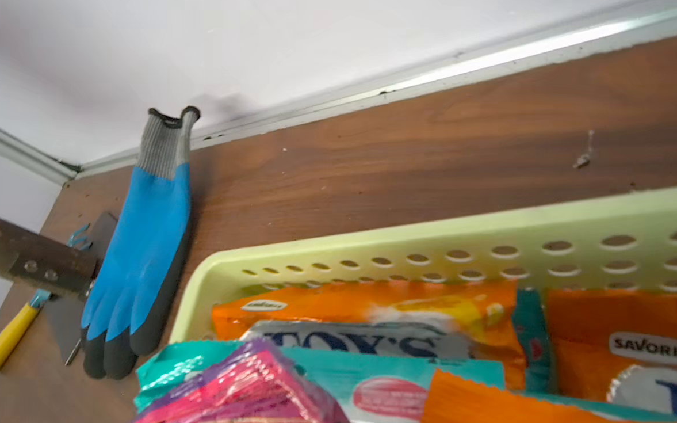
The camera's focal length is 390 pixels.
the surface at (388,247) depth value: 14.4cm
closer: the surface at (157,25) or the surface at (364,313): the surface at (364,313)
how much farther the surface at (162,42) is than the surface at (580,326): 19.4cm
